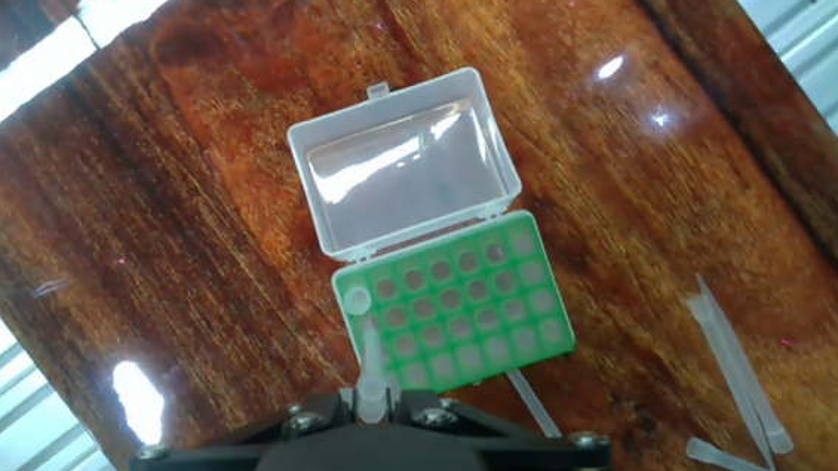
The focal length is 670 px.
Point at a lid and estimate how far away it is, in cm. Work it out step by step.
Pixel: (402, 160)
Endpoints: (306, 192), (498, 129)
Span in pixels = √((498 − 306)² + (192 − 129)²) = 202 px
Real span ≈ 14.8 cm
Depth = focal length × real span ÷ span in pixels = 670 × 14.8 ÷ 202 = 49.1 cm
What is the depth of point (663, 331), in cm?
52.5
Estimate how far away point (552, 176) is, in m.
0.523
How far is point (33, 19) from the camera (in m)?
0.520
